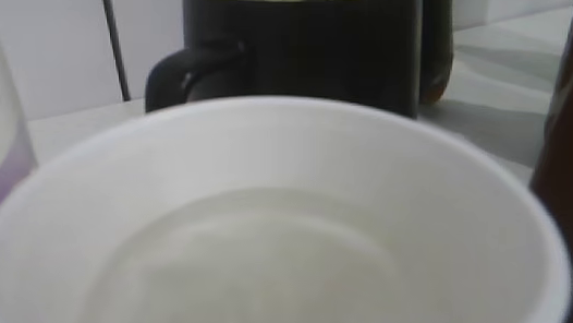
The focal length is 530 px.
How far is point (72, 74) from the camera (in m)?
0.307
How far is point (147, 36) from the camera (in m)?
0.317
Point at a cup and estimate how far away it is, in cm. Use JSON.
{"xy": [304, 30], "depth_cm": 15.6}
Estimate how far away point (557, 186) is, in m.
0.132
